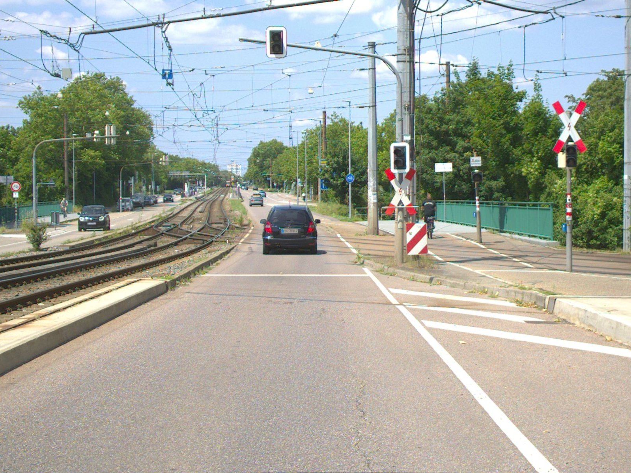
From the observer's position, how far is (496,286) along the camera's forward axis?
83.7ft

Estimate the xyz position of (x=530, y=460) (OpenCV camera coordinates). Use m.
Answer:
(1.34, 1.38, 8.38)

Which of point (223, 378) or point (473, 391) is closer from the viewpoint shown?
point (473, 391)

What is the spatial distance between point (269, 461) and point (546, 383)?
14.5 feet

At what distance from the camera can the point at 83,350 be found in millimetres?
14849

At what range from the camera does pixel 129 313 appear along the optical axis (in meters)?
20.0

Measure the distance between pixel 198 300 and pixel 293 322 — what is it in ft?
15.5

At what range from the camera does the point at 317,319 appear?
1930 centimetres

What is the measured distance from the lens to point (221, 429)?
9510mm

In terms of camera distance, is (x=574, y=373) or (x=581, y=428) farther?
(x=574, y=373)

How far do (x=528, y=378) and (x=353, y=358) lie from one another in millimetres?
2235

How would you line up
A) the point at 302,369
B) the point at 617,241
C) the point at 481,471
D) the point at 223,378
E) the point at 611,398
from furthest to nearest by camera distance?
the point at 617,241 > the point at 302,369 > the point at 223,378 > the point at 611,398 > the point at 481,471

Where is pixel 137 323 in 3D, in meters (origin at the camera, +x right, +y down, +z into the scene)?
(-2.43, 1.17, 18.43)

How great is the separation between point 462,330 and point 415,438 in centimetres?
844

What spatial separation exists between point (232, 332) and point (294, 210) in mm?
25406

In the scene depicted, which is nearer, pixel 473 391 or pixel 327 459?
pixel 327 459

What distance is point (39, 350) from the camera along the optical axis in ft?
45.5

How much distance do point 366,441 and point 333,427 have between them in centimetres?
66

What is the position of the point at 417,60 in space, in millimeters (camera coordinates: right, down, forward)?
(2813, -4815, 37258)

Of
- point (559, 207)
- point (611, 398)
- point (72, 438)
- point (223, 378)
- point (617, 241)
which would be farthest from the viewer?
point (559, 207)

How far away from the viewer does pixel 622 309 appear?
17790 millimetres

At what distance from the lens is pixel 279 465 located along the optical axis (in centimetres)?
809

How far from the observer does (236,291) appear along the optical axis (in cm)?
2604
